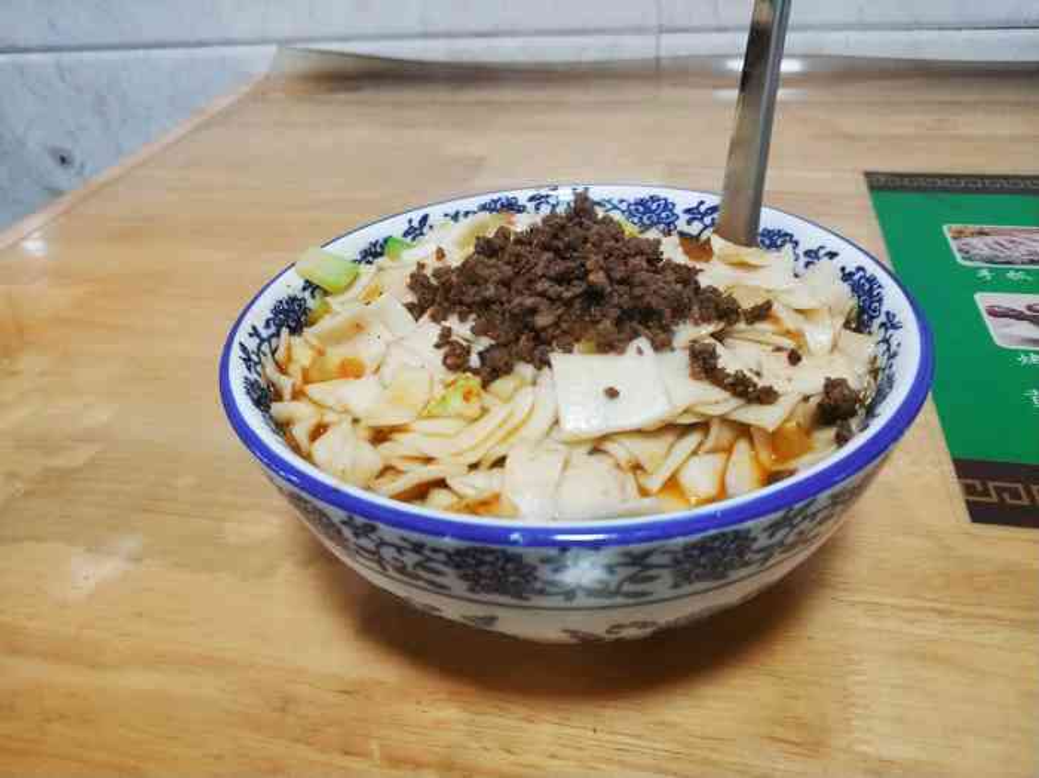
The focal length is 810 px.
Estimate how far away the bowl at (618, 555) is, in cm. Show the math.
Edges: (218, 395), (928, 395)
Physical size ≈ 23.9 cm
Size in pixels = 928 − 218 = 710 px
Distance from the camera = focal length × physical size ÷ size in pixels = 810 × 23.9 ÷ 710 = 27.3 cm
